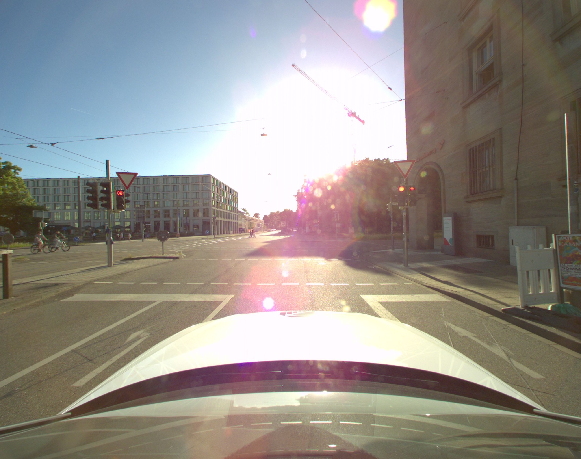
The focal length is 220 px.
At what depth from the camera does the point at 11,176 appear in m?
40.5

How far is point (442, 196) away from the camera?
1097 centimetres

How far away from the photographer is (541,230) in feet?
21.4

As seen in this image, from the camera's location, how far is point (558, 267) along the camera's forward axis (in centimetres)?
362

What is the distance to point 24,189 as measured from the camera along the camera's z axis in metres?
38.3

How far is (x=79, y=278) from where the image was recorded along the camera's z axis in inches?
273

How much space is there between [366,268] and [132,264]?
10.2 metres

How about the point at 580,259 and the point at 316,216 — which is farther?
the point at 316,216

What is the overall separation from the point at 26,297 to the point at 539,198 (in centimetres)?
1380

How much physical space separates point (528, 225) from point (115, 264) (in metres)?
15.6

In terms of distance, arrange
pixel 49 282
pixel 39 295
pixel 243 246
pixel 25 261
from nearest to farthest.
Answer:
pixel 39 295 < pixel 49 282 < pixel 25 261 < pixel 243 246

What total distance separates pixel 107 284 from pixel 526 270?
9744mm

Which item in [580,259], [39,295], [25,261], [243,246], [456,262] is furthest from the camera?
[243,246]

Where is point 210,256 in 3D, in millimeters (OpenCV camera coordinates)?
(-4844, 1631, 12528)

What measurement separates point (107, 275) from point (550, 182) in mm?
14129

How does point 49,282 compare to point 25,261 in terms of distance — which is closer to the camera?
point 49,282

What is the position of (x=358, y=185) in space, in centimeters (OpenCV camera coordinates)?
(1272, -853, 4348)

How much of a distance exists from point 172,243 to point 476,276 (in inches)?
1159

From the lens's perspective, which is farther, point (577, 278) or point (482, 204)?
point (482, 204)

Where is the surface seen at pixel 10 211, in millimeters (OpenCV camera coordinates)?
(-47035, -2761, 35946)

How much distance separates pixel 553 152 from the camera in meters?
6.24

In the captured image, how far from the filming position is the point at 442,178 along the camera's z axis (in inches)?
430

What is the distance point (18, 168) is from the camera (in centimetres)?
4222
